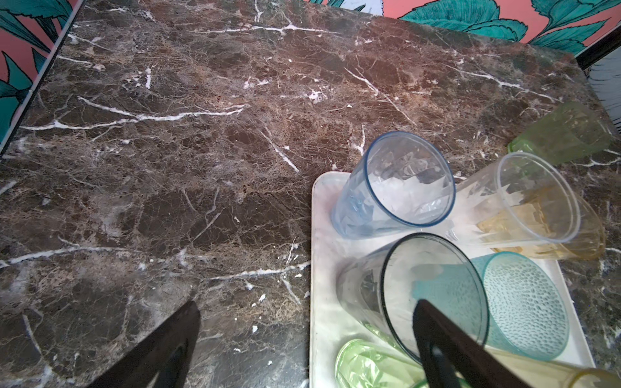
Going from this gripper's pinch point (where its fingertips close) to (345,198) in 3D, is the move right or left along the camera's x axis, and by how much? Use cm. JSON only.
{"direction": "right", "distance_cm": 4.5}

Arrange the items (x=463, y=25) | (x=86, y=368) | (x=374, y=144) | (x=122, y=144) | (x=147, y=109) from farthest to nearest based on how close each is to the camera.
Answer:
(x=463, y=25), (x=147, y=109), (x=122, y=144), (x=86, y=368), (x=374, y=144)

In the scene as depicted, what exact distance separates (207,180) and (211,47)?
238 millimetres

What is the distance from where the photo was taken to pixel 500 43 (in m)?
0.540

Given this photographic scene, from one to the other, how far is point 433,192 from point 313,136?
0.667 ft

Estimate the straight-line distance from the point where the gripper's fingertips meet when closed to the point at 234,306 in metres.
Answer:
0.197

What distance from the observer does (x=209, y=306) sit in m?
0.251

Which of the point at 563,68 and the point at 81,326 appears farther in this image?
the point at 563,68

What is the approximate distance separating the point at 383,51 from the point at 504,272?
1.390 feet

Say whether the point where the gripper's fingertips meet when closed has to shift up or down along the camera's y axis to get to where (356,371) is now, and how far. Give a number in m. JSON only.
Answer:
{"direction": "down", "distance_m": 0.126}

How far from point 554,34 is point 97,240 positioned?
1.018 metres

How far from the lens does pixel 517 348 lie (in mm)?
173

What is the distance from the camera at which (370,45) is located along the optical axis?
0.456 m

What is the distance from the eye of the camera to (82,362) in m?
0.217

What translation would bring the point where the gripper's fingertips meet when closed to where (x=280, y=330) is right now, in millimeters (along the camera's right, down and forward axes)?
(-26, 105, 160)

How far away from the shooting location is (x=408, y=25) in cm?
50.1

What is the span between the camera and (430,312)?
8.3cm

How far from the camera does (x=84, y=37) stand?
0.348 meters

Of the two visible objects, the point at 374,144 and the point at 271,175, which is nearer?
the point at 374,144

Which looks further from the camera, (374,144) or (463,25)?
(463,25)

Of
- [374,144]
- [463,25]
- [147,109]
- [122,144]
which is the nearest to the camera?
[374,144]

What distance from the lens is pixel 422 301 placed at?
91 millimetres

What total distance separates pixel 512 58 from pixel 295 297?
2.322ft

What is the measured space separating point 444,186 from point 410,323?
128 millimetres

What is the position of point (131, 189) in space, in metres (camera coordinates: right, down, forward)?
(-0.222, 0.003, 0.281)

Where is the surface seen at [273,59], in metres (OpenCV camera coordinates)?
(-0.056, -0.216, 0.397)

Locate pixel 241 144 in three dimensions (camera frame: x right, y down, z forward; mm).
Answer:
(-94, -60, 328)
